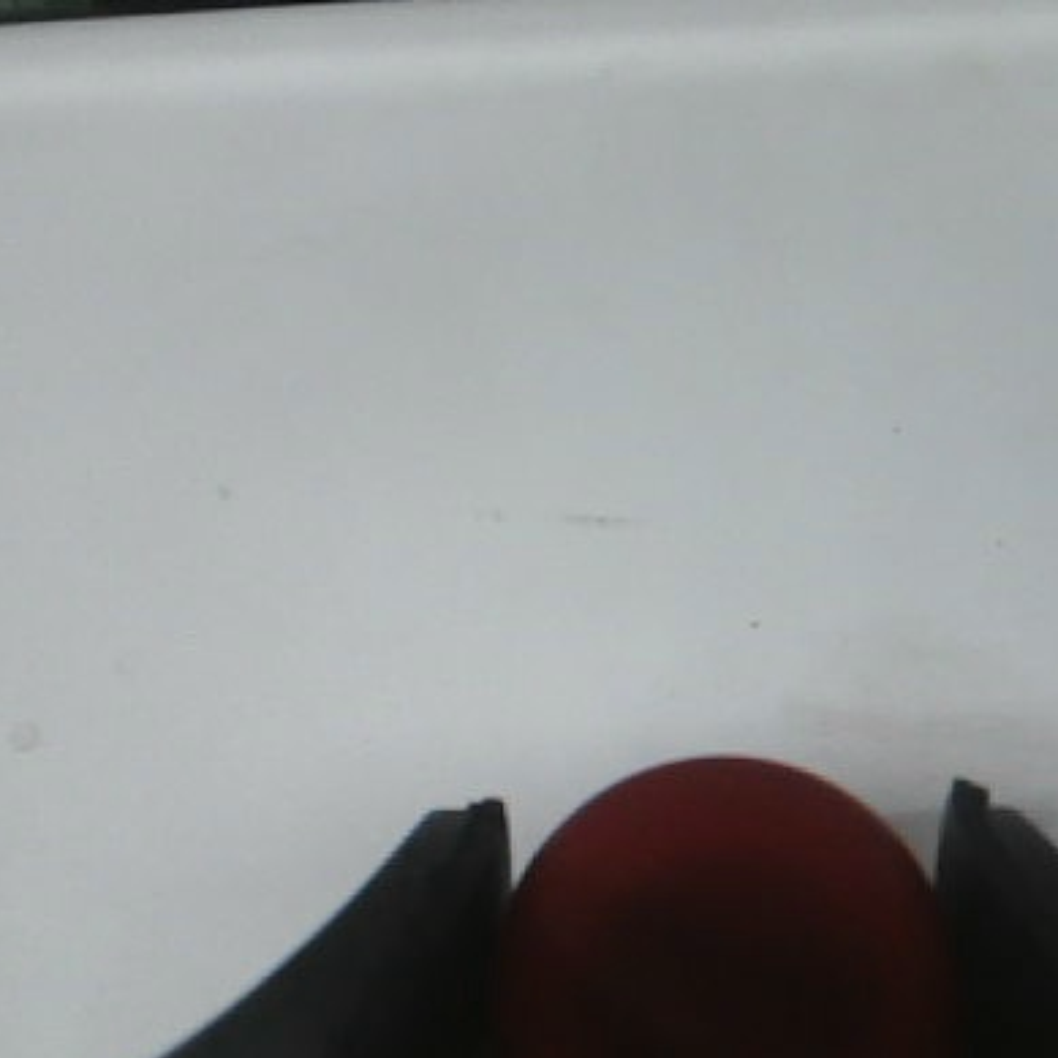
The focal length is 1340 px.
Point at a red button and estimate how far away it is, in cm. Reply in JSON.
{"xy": [724, 999], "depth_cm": 9.8}
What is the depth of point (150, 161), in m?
0.196
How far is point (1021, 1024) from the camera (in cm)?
8.8
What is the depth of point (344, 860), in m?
0.172
